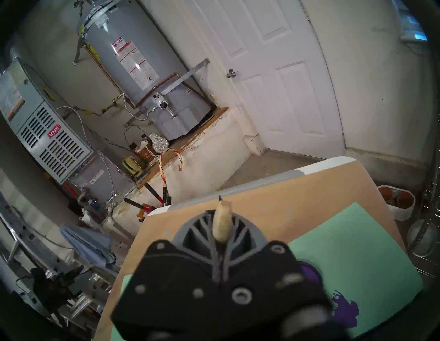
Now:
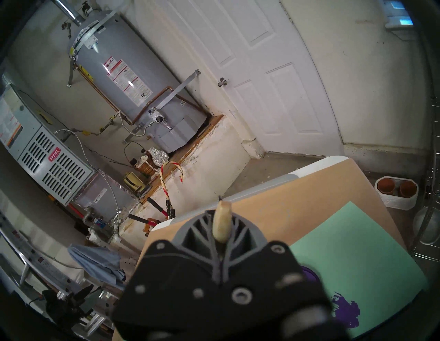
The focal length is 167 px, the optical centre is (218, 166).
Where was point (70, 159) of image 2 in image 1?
[69, 137]
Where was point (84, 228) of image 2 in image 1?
[78, 208]
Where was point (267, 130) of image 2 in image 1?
[270, 127]
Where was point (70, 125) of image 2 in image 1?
[72, 103]
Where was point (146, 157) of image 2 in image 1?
[146, 143]
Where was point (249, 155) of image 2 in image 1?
[250, 150]
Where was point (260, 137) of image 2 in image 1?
[263, 133]
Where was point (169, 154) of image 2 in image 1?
[170, 141]
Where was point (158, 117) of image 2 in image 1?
[162, 103]
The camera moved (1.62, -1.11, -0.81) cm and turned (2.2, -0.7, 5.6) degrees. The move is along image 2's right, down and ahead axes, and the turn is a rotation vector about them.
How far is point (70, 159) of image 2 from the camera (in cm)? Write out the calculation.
Same point in image 1: (69, 137)
Lens distortion: too large to triangulate
Depth by eye ≈ 105.9 cm
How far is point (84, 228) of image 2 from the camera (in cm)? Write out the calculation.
Same point in image 1: (78, 208)
Lens distortion: too large to triangulate
Depth by eye ≈ 143.2 cm
